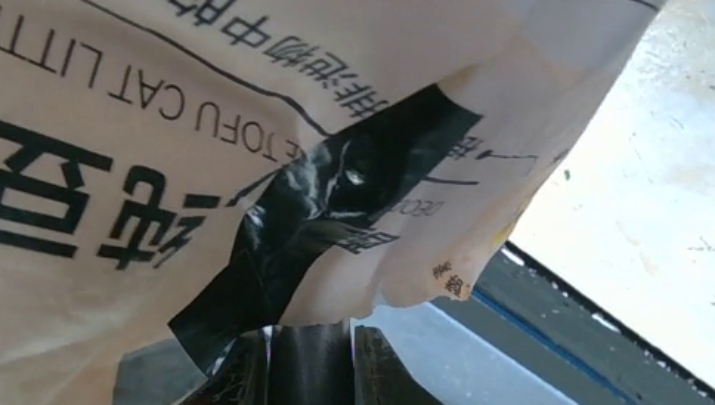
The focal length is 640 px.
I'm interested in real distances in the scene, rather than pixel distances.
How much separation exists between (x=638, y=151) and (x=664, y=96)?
30 mm

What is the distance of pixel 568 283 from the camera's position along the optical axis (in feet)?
1.102

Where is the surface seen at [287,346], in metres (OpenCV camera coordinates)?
(-0.013, 0.028, 0.121)

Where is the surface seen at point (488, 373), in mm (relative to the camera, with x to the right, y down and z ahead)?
(103, 135, 497)

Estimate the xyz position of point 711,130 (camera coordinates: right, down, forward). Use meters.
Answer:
(0.113, -0.023, 0.208)

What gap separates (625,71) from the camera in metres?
0.207

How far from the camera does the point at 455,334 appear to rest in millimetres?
469

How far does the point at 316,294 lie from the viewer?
0.119 metres

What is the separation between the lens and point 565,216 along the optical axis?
289 millimetres

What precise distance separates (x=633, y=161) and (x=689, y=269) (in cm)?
6.8

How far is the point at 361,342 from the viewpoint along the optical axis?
0.125 meters

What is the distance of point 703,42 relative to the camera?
0.185 meters

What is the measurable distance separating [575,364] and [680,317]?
0.351 ft

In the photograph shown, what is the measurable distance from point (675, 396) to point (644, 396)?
21 mm

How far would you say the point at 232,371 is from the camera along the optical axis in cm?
10.8

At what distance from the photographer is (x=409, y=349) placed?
54.1cm

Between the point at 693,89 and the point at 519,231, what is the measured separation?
13.2cm
